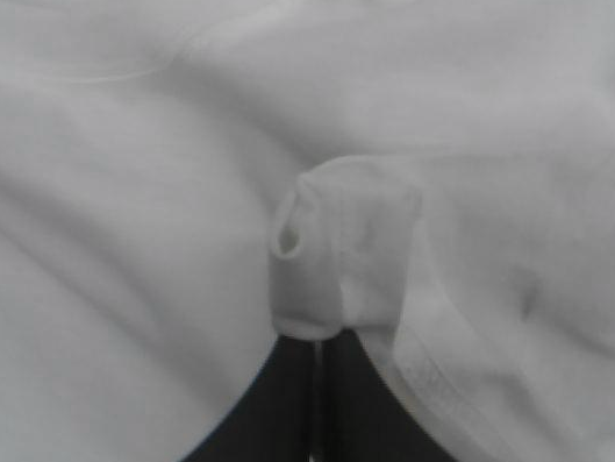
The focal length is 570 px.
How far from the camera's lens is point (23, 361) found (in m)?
0.205

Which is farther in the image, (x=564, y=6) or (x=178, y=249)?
(x=178, y=249)

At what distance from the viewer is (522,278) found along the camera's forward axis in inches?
5.63

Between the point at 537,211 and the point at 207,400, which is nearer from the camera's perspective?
the point at 537,211

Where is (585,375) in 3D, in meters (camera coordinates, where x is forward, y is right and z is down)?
(0.147, 0.070, 0.036)

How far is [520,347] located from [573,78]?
0.221 feet

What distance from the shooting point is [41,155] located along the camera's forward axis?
16.6 centimetres

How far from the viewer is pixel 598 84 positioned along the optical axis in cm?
12.8

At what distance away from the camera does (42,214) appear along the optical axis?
17.3 cm

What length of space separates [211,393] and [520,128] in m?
0.120

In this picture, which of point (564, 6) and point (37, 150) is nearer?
point (564, 6)

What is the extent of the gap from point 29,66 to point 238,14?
0.066m

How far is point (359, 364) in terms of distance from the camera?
101mm

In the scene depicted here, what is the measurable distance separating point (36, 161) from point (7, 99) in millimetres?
19

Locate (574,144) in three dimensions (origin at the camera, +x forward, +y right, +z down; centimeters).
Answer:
(13.2, 6.1, -2.0)

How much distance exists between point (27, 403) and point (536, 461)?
0.562 feet

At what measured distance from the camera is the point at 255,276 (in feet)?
0.529

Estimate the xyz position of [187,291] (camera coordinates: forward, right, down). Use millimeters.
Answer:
(168, -35, 18)

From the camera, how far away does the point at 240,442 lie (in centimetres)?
7.8

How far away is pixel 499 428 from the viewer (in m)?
0.154

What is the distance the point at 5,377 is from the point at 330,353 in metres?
0.156
